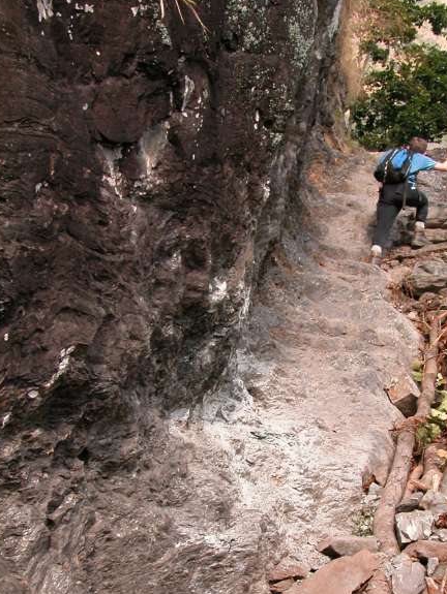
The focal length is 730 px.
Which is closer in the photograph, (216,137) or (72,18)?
(72,18)

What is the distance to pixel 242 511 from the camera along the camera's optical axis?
12.2ft

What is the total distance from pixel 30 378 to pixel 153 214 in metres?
0.96

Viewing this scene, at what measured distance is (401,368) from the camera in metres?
5.57

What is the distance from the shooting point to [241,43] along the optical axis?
12.3 ft

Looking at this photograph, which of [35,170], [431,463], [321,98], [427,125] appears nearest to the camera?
[35,170]

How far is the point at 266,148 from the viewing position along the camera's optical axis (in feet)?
13.4

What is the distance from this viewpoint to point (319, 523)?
405 cm

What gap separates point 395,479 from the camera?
438cm

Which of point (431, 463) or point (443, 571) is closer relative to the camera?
point (443, 571)

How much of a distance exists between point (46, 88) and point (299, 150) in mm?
3530

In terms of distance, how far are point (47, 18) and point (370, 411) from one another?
10.4 ft

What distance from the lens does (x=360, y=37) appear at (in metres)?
11.5

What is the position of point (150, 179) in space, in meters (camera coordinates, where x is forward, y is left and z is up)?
(3.33, 0.31, 0.51)

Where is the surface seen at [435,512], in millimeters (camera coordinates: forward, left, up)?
(4090, -1242, -1267)

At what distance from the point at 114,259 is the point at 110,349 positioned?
0.38 meters

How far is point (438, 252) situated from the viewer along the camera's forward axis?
24.3ft

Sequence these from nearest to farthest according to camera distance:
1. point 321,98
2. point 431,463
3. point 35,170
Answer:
point 35,170 < point 431,463 < point 321,98

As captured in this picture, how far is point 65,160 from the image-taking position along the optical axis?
2966 millimetres

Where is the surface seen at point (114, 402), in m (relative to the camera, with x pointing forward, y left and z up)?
(3.24, 0.48, -0.47)

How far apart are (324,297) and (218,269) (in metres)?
2.32

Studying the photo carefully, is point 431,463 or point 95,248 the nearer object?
point 95,248

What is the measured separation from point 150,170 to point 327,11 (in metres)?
4.15
